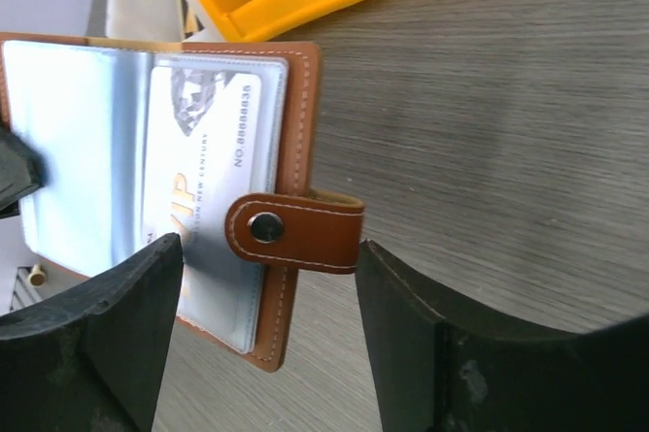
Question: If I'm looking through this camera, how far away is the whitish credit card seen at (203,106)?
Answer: 13.8 centimetres

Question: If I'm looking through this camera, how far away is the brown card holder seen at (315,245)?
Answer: 12.5 centimetres

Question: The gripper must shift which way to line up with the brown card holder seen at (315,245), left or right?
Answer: right

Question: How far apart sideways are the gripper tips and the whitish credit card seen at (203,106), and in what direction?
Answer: 2.1 centimetres left

